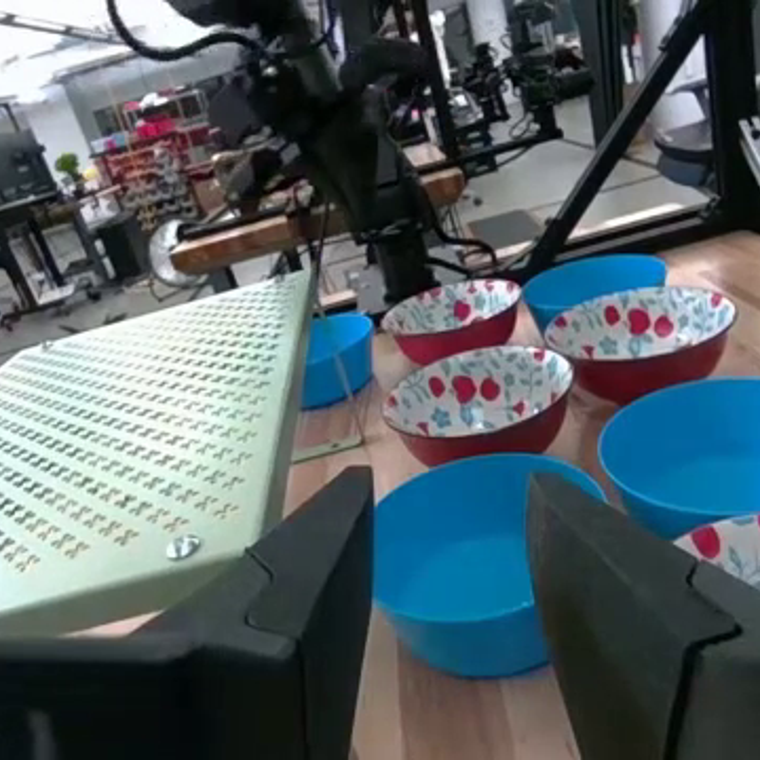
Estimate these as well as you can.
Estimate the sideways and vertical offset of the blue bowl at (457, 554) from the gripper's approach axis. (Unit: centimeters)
2.0 to the right; 15.7 down
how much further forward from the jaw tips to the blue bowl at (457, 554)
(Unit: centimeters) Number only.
22.1
